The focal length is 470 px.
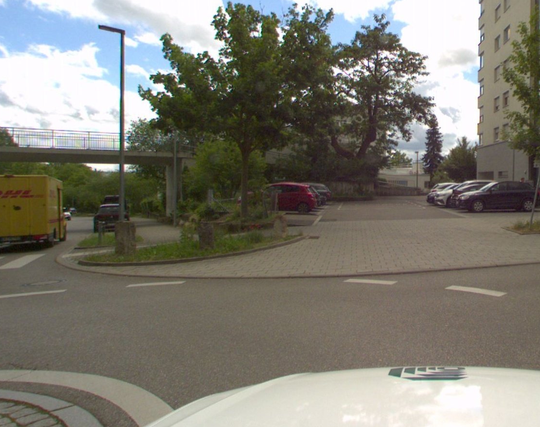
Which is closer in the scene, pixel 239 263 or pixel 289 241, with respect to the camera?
pixel 239 263

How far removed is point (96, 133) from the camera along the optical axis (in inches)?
1484

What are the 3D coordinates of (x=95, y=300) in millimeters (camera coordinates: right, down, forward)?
(-2591, 1359, 8939)

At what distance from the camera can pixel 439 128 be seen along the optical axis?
66387 millimetres

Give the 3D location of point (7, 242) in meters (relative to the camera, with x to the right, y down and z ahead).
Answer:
(-8.27, 0.87, 19.54)

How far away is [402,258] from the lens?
9.84m

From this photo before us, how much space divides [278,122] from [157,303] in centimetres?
1198

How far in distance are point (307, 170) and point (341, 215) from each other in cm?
1816

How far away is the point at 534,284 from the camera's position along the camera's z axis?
6438 mm

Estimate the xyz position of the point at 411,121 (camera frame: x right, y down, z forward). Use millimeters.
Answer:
(12107, -7842, 38878)

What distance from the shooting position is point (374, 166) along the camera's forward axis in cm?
3874

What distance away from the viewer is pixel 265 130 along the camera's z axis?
17360mm

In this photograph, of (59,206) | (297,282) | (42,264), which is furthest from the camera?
(59,206)

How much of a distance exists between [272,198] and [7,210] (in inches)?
372

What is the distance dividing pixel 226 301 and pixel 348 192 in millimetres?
32969

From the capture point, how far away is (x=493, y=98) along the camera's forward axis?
1531 inches

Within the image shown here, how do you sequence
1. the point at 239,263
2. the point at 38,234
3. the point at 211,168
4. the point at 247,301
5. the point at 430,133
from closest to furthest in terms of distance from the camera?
the point at 247,301 → the point at 239,263 → the point at 38,234 → the point at 211,168 → the point at 430,133

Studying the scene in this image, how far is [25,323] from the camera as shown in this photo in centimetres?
765

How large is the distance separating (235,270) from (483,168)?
38.4 m

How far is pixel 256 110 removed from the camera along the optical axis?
17.0 m

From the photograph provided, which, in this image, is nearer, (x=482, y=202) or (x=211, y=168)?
(x=482, y=202)

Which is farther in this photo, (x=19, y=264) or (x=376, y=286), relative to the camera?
(x=19, y=264)

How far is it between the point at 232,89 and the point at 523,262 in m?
10.8
